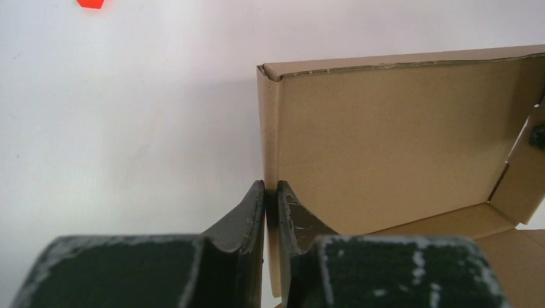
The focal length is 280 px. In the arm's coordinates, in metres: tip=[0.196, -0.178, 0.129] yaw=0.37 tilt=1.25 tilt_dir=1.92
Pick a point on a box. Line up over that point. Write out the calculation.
Box: at (391, 129)
Going straight down, the gripper lands at: (270, 187)
Offset right in the picture ≈ 0.075 m
Offset up in the picture ≈ 0.039 m
Picture right, in the arm's axes = (cos(yaw), sin(yaw)) = (cos(0.37), sin(0.37)) = (0.932, 0.362)
Picture up, in the arm's axes = (-sin(yaw), cos(yaw)) = (-0.362, 0.932)
Move = offset right · picture right + offset up · picture up = 0.075 · (0.932, 0.362) + 0.039 · (-0.362, 0.932) = (0.056, 0.063) m
Target = tip + move = (0.196, -0.178) + (0.056, 0.063) = (0.252, -0.115) m
Distance to move = √(0.056² + 0.063²) = 0.084 m
Lined up to begin with (within 0.02 m)? 0.084 ≥ 0.02, so no
